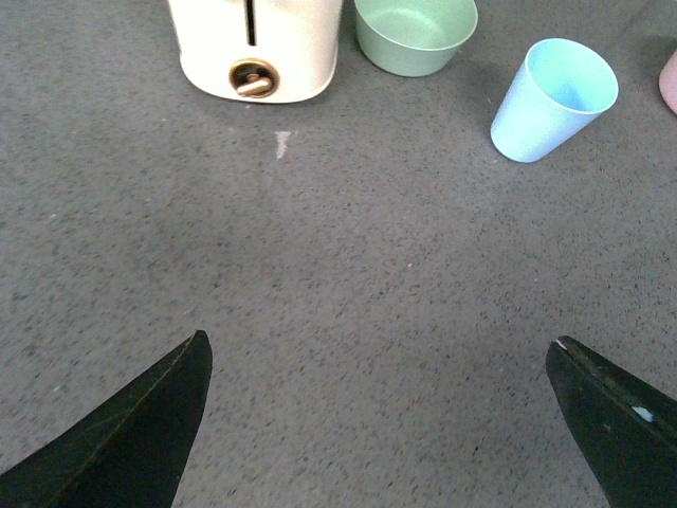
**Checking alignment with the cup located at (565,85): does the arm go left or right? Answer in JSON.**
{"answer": "right"}

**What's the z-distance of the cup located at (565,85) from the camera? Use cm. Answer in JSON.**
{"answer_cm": 36.5}

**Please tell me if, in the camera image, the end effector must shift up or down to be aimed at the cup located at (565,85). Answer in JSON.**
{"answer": "up"}

